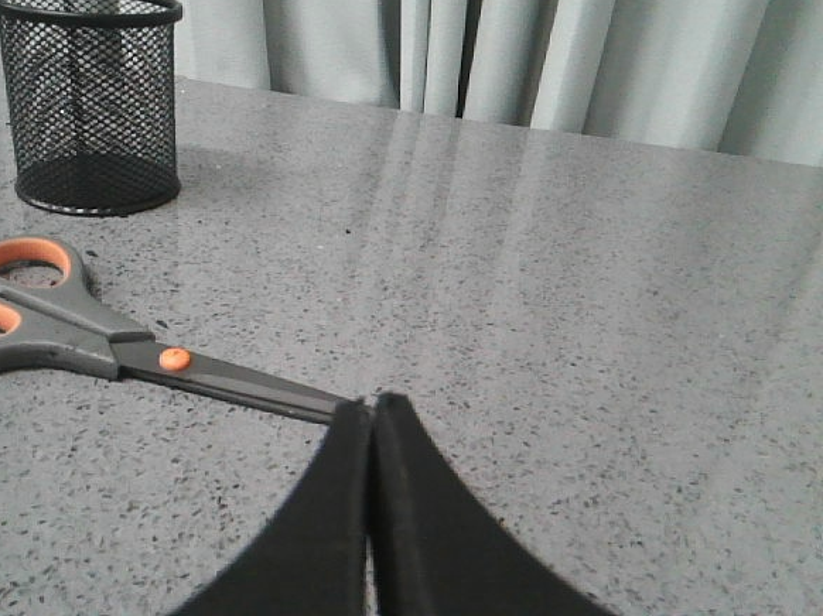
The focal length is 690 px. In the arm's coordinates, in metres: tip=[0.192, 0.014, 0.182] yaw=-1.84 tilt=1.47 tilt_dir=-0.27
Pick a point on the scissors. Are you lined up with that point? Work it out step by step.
Scissors: pixel (89, 334)
Going straight down, the gripper lands: below the image
Error right in the image ≈ -0.096 m
Error up in the image ≈ 0.118 m
Image right, in the arm's axes = (cos(yaw), sin(yaw)) = (cos(-1.84), sin(-1.84)) = (-0.266, -0.964)
Image up, in the arm's axes = (-sin(yaw), cos(yaw)) = (0.964, -0.266)
Move = error right * image right + error up * image up = -0.096 * (-0.266, -0.964) + 0.118 * (0.964, -0.266) = (0.139, 0.061) m
Target = tip + move = (0.192, 0.014) + (0.139, 0.061) = (0.331, 0.075) m
Distance to move = sqrt(0.139^2 + 0.061^2) = 0.152 m
Lined up (within 0.02 m)? 0.152 >= 0.02, so no
